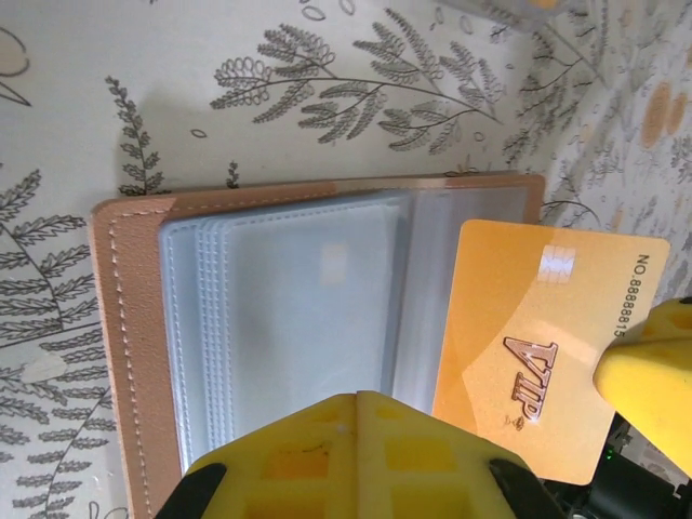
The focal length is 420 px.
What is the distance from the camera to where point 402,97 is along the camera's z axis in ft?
0.404

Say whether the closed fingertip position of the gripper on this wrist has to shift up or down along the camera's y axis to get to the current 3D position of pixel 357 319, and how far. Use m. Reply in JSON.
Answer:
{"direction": "up", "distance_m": 0.018}

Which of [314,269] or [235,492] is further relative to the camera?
[314,269]

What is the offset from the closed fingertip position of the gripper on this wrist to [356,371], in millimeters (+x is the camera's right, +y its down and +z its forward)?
(0, -2, 30)

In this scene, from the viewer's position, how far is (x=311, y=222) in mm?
99

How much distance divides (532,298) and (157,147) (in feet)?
0.347

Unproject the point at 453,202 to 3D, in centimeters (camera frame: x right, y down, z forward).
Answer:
(3.4, -1.9, 13.8)

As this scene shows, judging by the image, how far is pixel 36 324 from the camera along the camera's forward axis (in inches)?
3.19

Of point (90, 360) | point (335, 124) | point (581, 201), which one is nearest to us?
point (90, 360)

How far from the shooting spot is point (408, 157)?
13.2 cm

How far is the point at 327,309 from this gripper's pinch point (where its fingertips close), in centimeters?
2.8

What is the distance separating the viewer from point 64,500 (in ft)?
0.311

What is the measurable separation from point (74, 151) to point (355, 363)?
0.280 feet

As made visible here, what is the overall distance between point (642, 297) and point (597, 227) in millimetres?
154

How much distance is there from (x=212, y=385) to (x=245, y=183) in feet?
0.157

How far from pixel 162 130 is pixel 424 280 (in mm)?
90

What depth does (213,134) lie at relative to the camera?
0.092m

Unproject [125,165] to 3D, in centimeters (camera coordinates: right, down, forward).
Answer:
(-4.4, -1.9, 8.3)

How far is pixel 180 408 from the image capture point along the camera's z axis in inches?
3.78

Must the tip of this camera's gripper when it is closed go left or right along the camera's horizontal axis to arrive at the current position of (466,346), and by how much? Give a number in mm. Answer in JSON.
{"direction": "right", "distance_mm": 35}

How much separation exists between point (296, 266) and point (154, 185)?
0.115 feet

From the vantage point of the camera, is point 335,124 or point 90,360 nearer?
point 90,360

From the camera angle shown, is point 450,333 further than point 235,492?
Yes

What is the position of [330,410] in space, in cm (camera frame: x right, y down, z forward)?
(-0.4, 2.9, 8.2)

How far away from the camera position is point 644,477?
36.6cm

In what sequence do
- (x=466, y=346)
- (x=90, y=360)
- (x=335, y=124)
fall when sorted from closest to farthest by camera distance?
(x=90, y=360)
(x=335, y=124)
(x=466, y=346)

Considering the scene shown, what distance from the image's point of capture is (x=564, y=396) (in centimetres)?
12.7
